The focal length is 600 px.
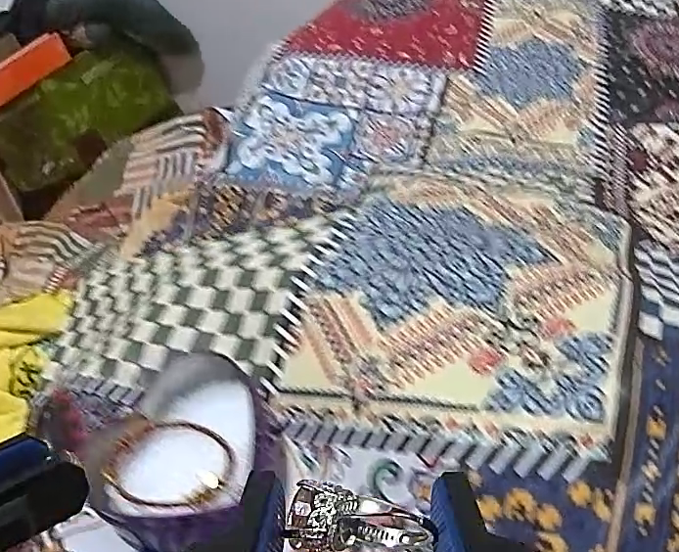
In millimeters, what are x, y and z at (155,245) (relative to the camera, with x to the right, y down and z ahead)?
(-186, -34, 593)

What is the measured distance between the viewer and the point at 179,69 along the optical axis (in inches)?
71.85

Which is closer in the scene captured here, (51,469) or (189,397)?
(51,469)

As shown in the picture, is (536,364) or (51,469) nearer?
(51,469)

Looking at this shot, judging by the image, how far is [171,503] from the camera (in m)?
0.250

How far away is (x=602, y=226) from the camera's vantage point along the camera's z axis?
38.1 cm

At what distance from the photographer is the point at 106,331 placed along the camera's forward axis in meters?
0.420

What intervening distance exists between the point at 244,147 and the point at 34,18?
3.953 feet

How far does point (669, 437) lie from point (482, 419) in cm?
8.0

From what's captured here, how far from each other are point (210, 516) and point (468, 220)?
247 mm

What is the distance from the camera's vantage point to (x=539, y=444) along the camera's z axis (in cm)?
22.8

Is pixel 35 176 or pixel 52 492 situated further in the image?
pixel 35 176

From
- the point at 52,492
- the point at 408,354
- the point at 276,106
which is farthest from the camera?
the point at 276,106

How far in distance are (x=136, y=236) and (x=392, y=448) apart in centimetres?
50.9

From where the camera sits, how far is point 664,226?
1.388 feet

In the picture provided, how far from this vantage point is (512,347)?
27.2 centimetres

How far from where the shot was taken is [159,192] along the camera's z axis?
3.451 ft

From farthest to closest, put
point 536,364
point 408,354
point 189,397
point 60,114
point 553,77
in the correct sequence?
point 60,114 → point 553,77 → point 189,397 → point 408,354 → point 536,364

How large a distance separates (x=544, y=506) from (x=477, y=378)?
6.6cm

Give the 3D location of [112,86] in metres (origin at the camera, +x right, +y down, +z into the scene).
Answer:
(-0.655, -0.562, 1.612)

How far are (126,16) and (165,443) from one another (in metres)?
1.586

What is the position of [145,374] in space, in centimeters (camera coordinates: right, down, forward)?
(-11.7, 5.8, 34.8)

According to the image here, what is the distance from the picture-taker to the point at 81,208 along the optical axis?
1136mm
